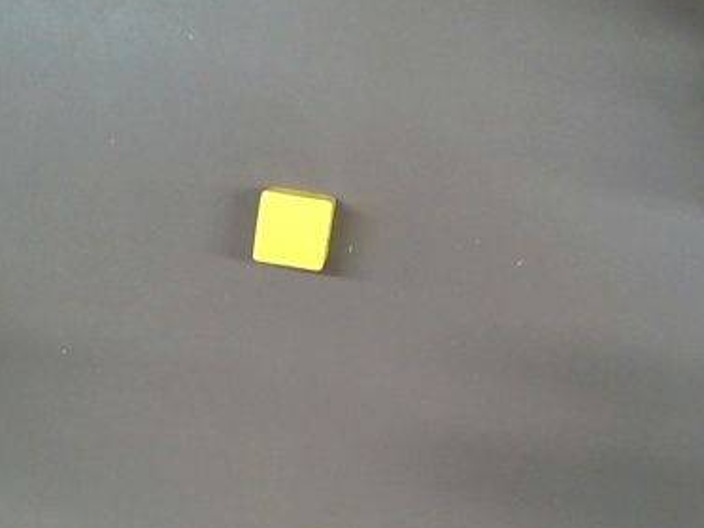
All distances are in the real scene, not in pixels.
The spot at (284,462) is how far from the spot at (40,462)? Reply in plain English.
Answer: Around 20.1 cm.
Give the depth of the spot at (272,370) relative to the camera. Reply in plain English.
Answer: 57.6 cm from the camera.
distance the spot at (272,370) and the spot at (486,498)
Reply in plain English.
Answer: It's about 20.5 cm.
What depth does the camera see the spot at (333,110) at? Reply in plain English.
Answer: Approximately 54.3 cm.
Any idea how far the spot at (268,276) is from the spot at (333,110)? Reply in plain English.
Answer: Estimated: 13.3 cm.
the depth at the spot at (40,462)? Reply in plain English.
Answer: The spot at (40,462) sits about 59.4 cm away.
